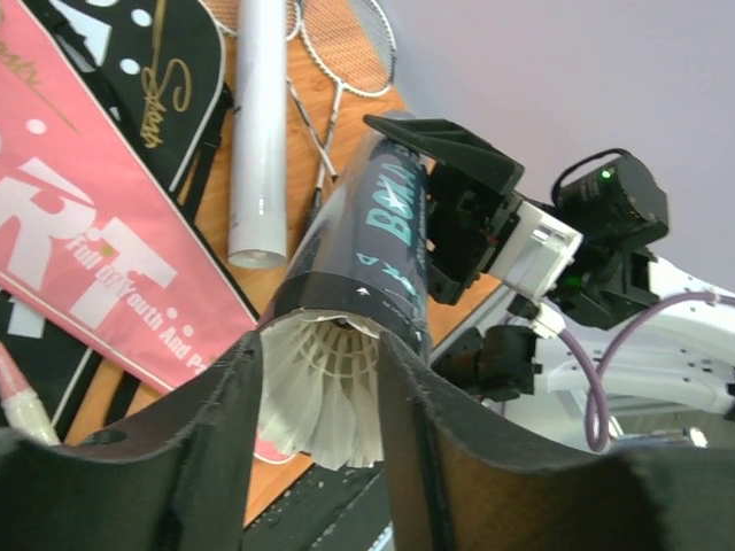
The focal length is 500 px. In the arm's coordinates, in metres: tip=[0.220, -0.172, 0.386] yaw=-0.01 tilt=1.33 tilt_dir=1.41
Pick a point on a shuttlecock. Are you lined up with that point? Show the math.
Shuttlecock: at (319, 401)
Where the gripper would land if it went straight down: (97, 431)
Offset right in the image ≈ 0.019 m
Offset up in the image ≈ -0.013 m (measured parallel to the ground, though from here the point appears above the landing spot)
Image right, in the arm's axes = (cos(yaw), sin(yaw)) = (cos(-0.01), sin(-0.01)) = (1.000, -0.010)
Image up, in the arm's axes = (-sin(yaw), cos(yaw)) = (0.010, 1.000)
Move = offset right × image right + offset up × image up = 0.019 × (1.000, -0.010) + (-0.013) × (0.010, 1.000) = (0.019, -0.013) m
Target = tip + move = (0.220, -0.172) + (0.019, -0.013) = (0.239, -0.185) m
Length of the move = √(0.019² + (-0.013)²) = 0.023 m
Lined up (within 0.02 m)? 0.023 ≥ 0.02, so no
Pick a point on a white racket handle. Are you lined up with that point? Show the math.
White racket handle: at (25, 412)
Where the gripper would land if it went straight down: (97, 431)
Offset right in the image ≈ -0.058 m
Offset up in the image ≈ 0.009 m
Image right, in the arm's axes = (cos(yaw), sin(yaw)) = (cos(-0.01), sin(-0.01)) = (1.000, -0.010)
Image up, in the arm's axes = (-sin(yaw), cos(yaw)) = (0.010, 1.000)
Move = offset right × image right + offset up × image up = -0.058 × (1.000, -0.010) + 0.009 × (0.010, 1.000) = (-0.058, 0.010) m
Target = tip + move = (0.220, -0.172) + (-0.058, 0.010) = (0.162, -0.162) m
Length of the move = √((-0.058)² + 0.010²) = 0.059 m
Lined up (within 0.02 m)? 0.059 ≥ 0.02, so no
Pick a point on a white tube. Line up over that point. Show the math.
White tube: at (258, 178)
Where the gripper would land if it went straight down: (97, 431)
Offset right in the image ≈ 0.116 m
Offset up in the image ≈ 0.279 m
Image right, in the arm's axes = (cos(yaw), sin(yaw)) = (cos(-0.01), sin(-0.01)) = (1.000, -0.010)
Image up, in the arm's axes = (-sin(yaw), cos(yaw)) = (0.010, 1.000)
Move = offset right × image right + offset up × image up = 0.116 × (1.000, -0.010) + 0.279 × (0.010, 1.000) = (0.119, 0.278) m
Target = tip + move = (0.220, -0.172) + (0.119, 0.278) = (0.339, 0.106) m
Length of the move = √(0.119² + 0.278²) = 0.302 m
Lined up to begin with (within 0.02 m)? 0.302 ≥ 0.02, so no
